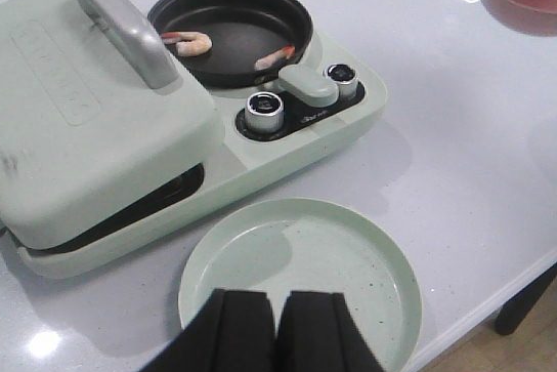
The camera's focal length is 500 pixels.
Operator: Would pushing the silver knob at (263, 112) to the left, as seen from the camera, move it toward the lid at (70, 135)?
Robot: yes
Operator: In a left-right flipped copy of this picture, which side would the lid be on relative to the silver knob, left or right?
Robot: right
